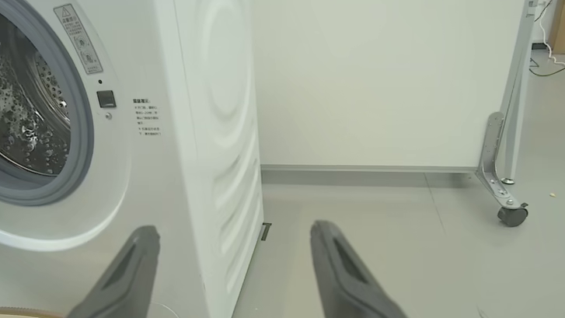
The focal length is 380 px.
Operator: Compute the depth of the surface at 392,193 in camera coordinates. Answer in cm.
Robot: 115cm
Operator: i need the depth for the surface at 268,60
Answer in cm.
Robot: 105cm
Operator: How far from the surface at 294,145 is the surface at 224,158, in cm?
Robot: 53cm
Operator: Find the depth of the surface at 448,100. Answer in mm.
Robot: 1063mm
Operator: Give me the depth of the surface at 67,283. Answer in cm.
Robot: 61cm
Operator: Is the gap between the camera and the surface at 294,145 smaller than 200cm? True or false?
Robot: true
